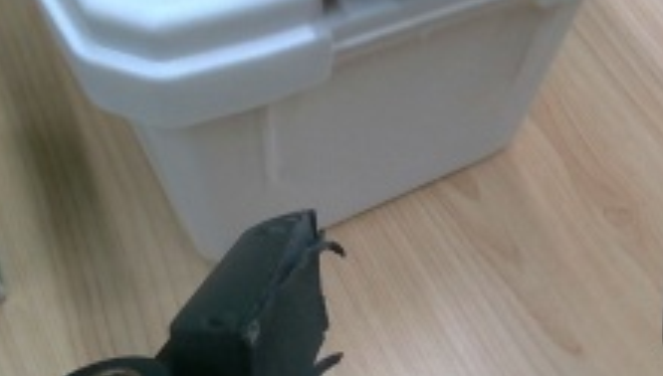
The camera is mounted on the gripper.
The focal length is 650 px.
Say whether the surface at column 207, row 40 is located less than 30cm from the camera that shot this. yes
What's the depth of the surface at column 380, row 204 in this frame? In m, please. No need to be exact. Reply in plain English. Seen from the camera, the surface at column 380, row 204 lies at a depth of 0.29m.
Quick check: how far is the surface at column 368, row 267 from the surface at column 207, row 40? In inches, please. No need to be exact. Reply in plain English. The Euclidean distance from the surface at column 368, row 267 to the surface at column 207, row 40 measures 6in.
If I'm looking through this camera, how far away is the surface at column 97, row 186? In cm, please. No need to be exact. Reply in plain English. The depth of the surface at column 97, row 186 is 30cm.
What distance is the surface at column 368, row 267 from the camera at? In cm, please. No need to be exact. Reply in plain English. The estimated depth of the surface at column 368, row 267 from the camera is 28cm.
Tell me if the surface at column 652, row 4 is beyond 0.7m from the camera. no
